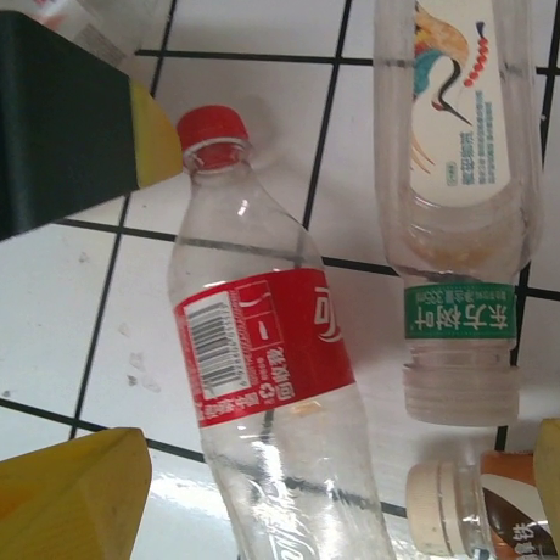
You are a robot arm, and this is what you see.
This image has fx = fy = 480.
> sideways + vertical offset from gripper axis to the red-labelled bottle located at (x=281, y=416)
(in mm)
It's 17 millimeters to the left and 40 millimeters down in the gripper's frame.
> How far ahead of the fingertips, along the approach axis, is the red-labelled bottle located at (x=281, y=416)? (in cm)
5.1 centimeters forward.
